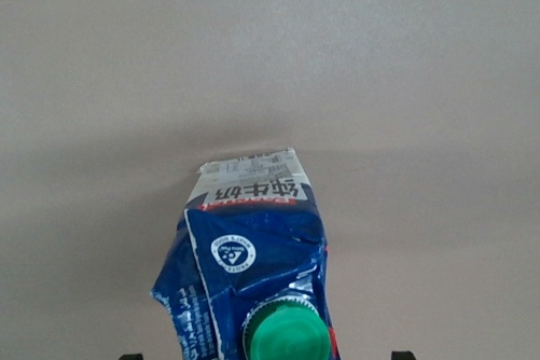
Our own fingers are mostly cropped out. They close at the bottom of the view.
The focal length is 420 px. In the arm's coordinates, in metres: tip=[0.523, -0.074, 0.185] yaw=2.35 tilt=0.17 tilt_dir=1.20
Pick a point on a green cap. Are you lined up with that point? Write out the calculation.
Green cap: pixel (285, 349)
Where the gripper would land: (268, 359)
Gap right in the picture ≈ 0.006 m
Gap up in the picture ≈ 0.012 m
Picture right, in the arm's axes = (cos(yaw), sin(yaw)) = (cos(2.35), sin(2.35)) = (-0.703, 0.711)
Picture up, in the arm's axes = (-sin(yaw), cos(yaw)) = (-0.711, -0.703)
Move = gap right × picture right + gap up × picture up = 0.006 × (-0.703, 0.711) + 0.012 × (-0.711, -0.703) = (-0.013, -0.004) m
Goal = tip + move = (0.523, -0.074) + (-0.013, -0.004) = (0.510, -0.078) m
Length of the move = √((-0.013)² + (-0.004)²) = 0.014 m
Lined up (within 0.02 m)? 0.014 < 0.02, so yes
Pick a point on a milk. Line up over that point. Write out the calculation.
Milk: pixel (255, 272)
Where the gripper would land: (268, 359)
Gap right in the picture ≈ -0.003 m
Gap up in the picture ≈ 0.037 m
Picture right, in the arm's axes = (cos(yaw), sin(yaw)) = (cos(2.35), sin(2.35)) = (-0.703, 0.711)
Picture up, in the arm's axes = (-sin(yaw), cos(yaw)) = (-0.711, -0.703)
Move = gap right × picture right + gap up × picture up = -0.003 × (-0.703, 0.711) + 0.037 × (-0.711, -0.703) = (-0.024, -0.028) m
Goal = tip + move = (0.523, -0.074) + (-0.024, -0.028) = (0.499, -0.102) m
Length of the move = √((-0.024)² + (-0.028)²) = 0.037 m
Lined up already (within 0.02 m)? 0.037 ≥ 0.02, so no
